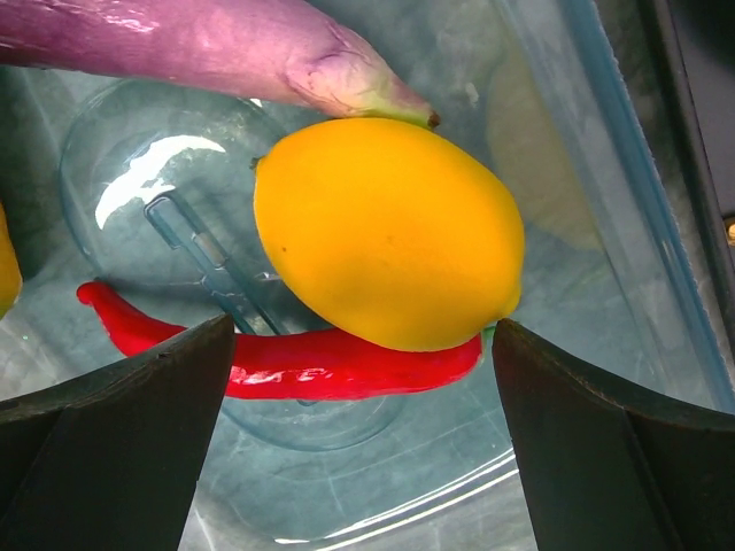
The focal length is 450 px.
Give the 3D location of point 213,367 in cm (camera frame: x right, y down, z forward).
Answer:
(-4.8, 2.8, 13.2)

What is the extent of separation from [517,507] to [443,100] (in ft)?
0.692

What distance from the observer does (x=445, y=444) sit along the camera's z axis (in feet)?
0.731

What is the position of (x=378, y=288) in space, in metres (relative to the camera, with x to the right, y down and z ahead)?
(0.001, 0.004, 0.125)

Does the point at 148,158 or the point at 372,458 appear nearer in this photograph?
the point at 148,158

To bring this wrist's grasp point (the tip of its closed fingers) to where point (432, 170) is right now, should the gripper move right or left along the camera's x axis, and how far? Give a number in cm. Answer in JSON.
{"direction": "right", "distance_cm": 2.0}

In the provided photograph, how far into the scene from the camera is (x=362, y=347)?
6.21 inches

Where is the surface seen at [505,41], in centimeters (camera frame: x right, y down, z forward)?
(4.5, -8.0, 15.4)

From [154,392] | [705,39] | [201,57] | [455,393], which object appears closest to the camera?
[154,392]

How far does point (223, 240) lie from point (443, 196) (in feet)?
0.332

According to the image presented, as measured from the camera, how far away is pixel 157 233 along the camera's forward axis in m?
0.179

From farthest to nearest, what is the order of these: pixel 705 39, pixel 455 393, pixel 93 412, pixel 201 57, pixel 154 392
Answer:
pixel 455 393 > pixel 705 39 > pixel 201 57 > pixel 154 392 > pixel 93 412

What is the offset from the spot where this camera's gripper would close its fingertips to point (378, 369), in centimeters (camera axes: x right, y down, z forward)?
(0.6, 1.5, 1.0)

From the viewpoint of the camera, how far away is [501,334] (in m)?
0.139

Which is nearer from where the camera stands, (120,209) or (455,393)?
(120,209)

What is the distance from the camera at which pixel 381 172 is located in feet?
0.386

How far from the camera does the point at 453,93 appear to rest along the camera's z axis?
161 mm

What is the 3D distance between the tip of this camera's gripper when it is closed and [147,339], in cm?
7.8

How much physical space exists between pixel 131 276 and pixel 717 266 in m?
0.227

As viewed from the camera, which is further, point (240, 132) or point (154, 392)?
point (240, 132)

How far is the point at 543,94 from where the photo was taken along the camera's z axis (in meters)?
0.161

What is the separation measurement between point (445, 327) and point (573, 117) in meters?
0.095

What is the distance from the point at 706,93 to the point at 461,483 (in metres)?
0.203

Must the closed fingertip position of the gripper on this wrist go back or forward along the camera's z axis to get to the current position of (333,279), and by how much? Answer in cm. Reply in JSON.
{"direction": "back", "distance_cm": 2.4}

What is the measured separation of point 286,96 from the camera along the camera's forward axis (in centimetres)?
13.3

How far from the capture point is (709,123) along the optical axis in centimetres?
16.4

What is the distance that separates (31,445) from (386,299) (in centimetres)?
8.3
